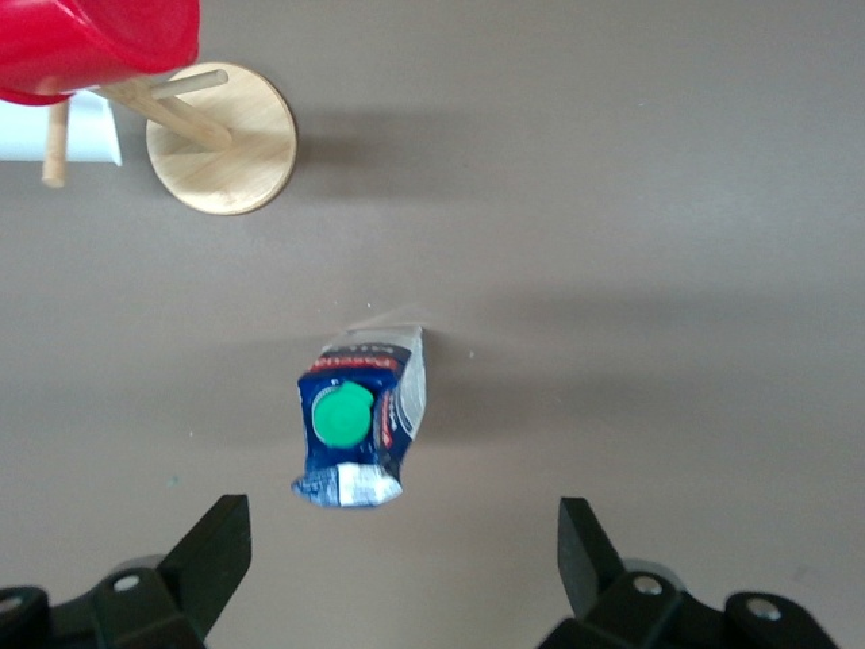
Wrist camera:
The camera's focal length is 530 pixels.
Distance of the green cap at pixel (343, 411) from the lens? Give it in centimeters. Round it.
That's 29 centimetres.

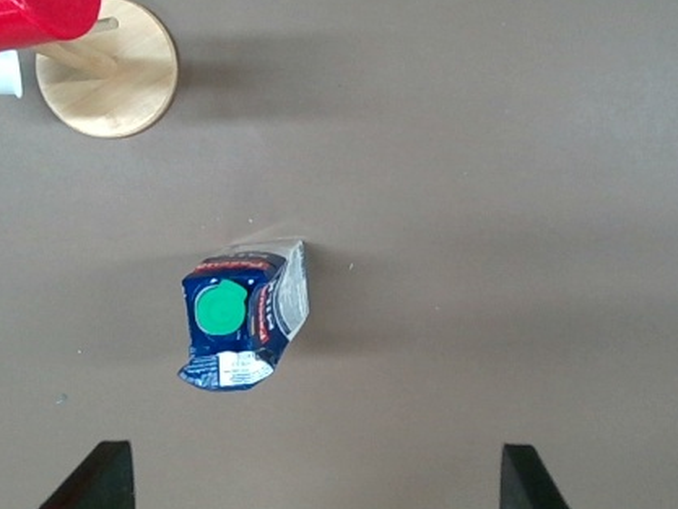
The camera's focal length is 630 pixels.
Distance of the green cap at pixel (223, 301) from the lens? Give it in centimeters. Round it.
That's 40 centimetres.

